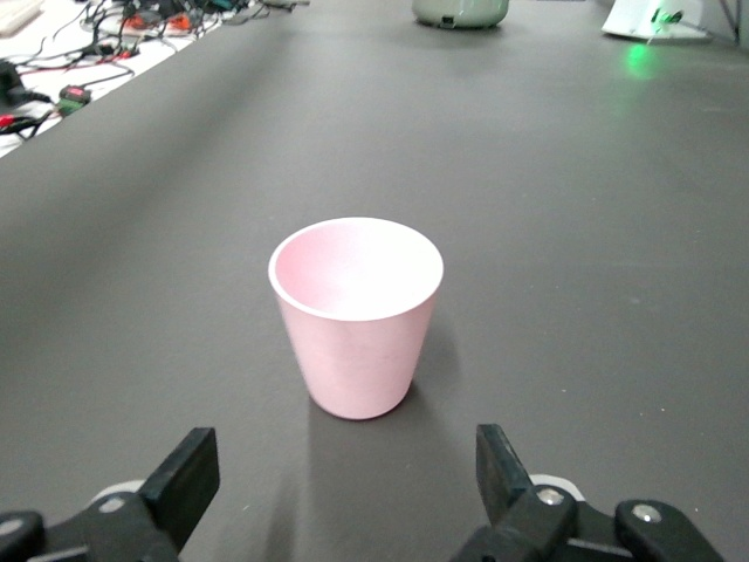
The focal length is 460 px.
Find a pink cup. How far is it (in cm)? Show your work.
Location: (355, 281)
Edges: (339, 219), (400, 402)
Apparent span = √((400 - 339)² + (402 - 219)²) = 193 px
Physical span ≈ 9.7 cm
Depth = focal length · physical span / apparent span = 460 · 9.7 / 193 = 23.1 cm
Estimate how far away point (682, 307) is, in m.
0.30
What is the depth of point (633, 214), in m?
0.40
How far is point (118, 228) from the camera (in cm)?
37.2
